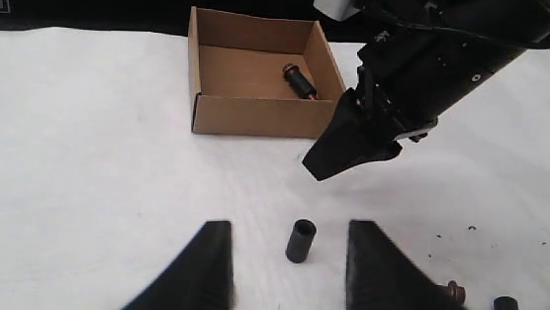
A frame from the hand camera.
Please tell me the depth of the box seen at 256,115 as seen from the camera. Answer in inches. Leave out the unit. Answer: 18
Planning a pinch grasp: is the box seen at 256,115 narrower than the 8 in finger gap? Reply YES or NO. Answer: YES.
